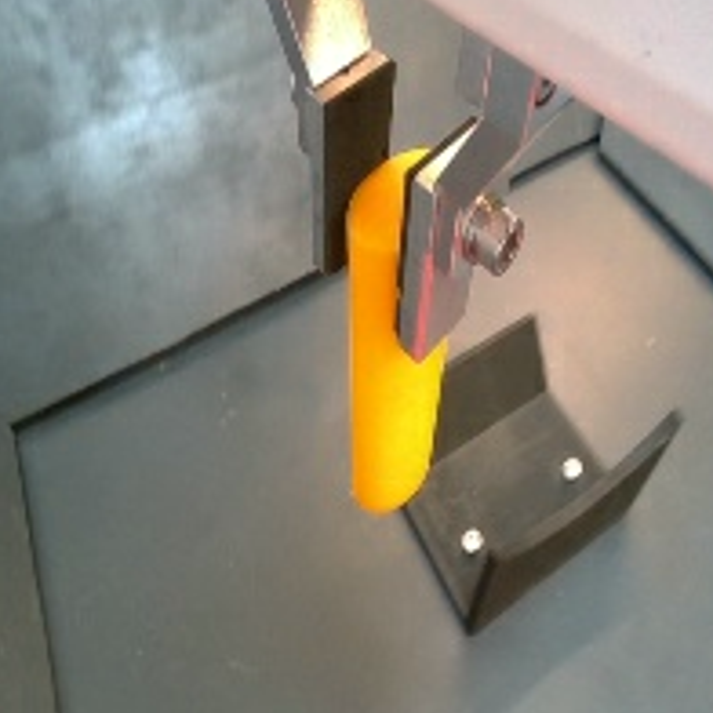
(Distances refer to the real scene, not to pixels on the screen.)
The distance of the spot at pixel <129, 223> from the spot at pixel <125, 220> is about 3 millimeters.
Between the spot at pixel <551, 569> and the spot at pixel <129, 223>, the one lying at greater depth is the spot at pixel <129, 223>.
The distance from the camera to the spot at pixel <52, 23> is 368 millimeters.
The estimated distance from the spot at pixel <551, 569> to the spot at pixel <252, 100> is 307 millimeters.
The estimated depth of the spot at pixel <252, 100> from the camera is 412 millimeters.
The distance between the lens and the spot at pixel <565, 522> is 280 millimeters.
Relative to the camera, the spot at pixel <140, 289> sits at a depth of 389 millimeters.
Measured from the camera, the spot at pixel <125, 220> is 384 millimeters away.
